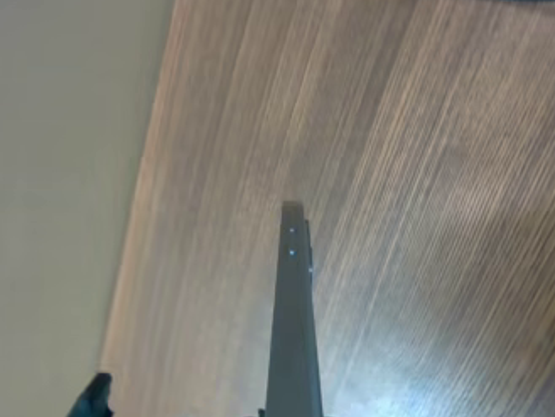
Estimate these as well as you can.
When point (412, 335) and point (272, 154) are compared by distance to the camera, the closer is point (412, 335).
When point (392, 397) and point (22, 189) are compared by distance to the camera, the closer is point (392, 397).
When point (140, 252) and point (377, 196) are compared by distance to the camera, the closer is point (377, 196).
